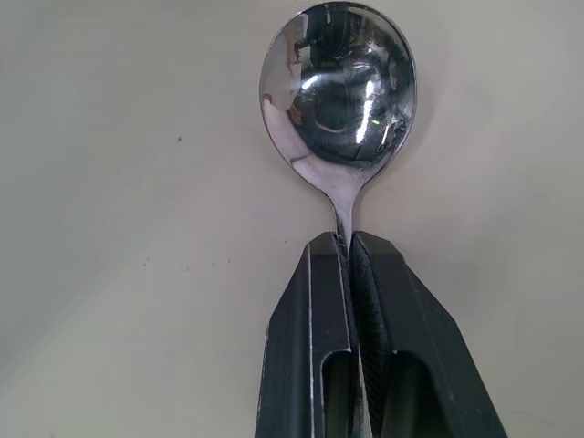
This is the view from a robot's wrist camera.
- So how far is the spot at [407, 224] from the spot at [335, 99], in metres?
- My estimate is 0.040 m.
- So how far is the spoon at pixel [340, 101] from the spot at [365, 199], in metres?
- My estimate is 0.029 m.
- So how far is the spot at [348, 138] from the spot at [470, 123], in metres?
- My estimate is 0.038 m.
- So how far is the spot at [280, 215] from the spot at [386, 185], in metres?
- My estimate is 0.032 m.
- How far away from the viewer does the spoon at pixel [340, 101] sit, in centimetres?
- Depth: 9.8 cm.
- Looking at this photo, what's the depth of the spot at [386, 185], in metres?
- The spot at [386, 185] sits about 0.105 m away.
